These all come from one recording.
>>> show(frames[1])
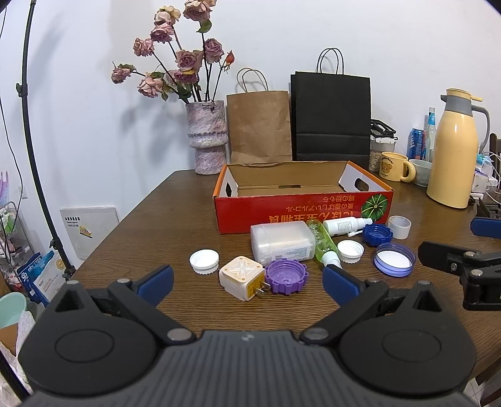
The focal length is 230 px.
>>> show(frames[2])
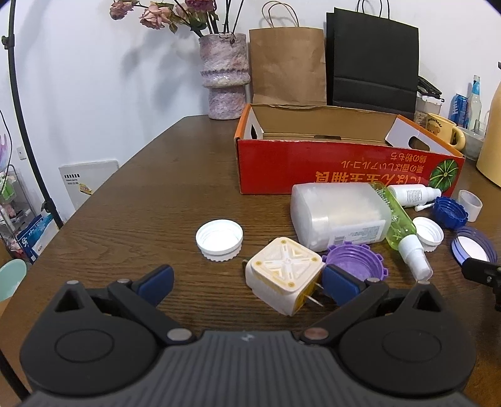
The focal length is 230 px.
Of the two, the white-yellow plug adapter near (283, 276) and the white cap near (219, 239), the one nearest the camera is the white-yellow plug adapter.
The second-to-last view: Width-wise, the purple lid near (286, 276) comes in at 0.05m.
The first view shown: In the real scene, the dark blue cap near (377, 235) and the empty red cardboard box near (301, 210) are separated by 0.14m, point to point.
